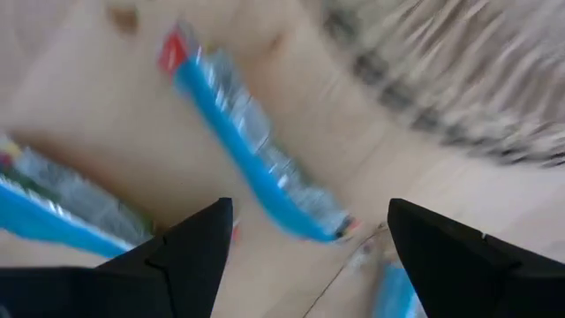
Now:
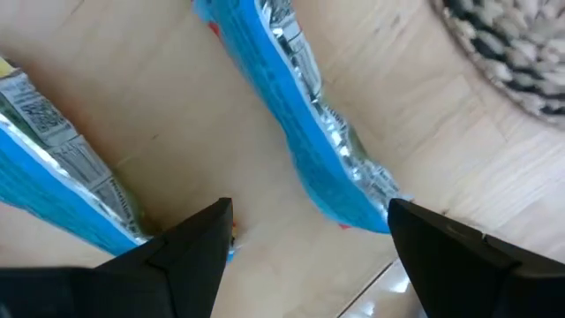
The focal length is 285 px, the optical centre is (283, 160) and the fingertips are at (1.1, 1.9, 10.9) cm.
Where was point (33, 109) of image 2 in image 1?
[43, 174]
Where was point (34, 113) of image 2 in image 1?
[45, 176]
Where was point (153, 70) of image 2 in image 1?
[143, 131]
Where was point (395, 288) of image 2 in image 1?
[349, 289]
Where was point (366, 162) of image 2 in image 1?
[309, 188]
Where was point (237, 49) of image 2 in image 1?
[204, 112]
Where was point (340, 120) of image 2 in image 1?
[287, 156]
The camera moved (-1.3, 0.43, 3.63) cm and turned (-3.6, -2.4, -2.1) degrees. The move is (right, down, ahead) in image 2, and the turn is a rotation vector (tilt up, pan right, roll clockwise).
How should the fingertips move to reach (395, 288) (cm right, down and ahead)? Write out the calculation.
Match in image 1: (349, 289)
Lens distortion: small
Corrected for the turn = (349, 289) rotated by (3.6, 2.4, 2.1) degrees = (355, 272)
Parallax in x = 355 - 395 = -40 px
Pixels from centre = 355 - 283 = 72 px
Depth = (focal length × move right - pixels from centre × move ahead) / parallax = (285 × (-1.3) - 72 × 3.63) / (-40) = (-370.5 - 261.36) / (-40) = -631.86 / (-40) = 15.8 cm
Right of the camera = (x - centre x) × depth / focal length = (395 - 283) × 15.8 / 285 = 6.2 cm
Down from the camera = (y - centre y) × depth / focal length = (288 - 160) × 15.8 / 285 = 7.1 cm
From the fingertips = (right, down, depth) - fingertips = (6.2, 7.1, 15.8) - (1.1, 1.9, 10.9) = (5.1, 5.2, 4.9) cm
Is that point where the fingertips would close? no
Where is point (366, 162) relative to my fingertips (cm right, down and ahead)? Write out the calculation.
Match in image 1: (309, 188)
Lens distortion: small
Corrected for the turn = (309, 188) rotated by (3.6, 2.4, 2.1) degrees = (320, 171)
Parallax in x = 320 - 366 = -46 px
Pixels from centre = 320 - 283 = 37 px
Depth = (focal length × move right - pixels from centre × move ahead) / parallax = (285 × (-1.3) - 37 × 3.63) / (-46) = (-370.5 - 134.31) / (-46) = -504.81 / (-46) = 11.0 cm
Right of the camera = (x - centre x) × depth / focal length = (366 - 283) × 11.0 / 285 = 3.2 cm
Down from the camera = (y - centre y) × depth / focal length = (162 - 160) × 11.0 / 285 = 0.1 cm
From the fingertips = (right, down, depth) - fingertips = (3.2, 0.1, 11.0) - (1.1, 1.9, 10.9) = (2.1, -1.8, 0.1) cm
Is that point where the fingertips would close? maybe
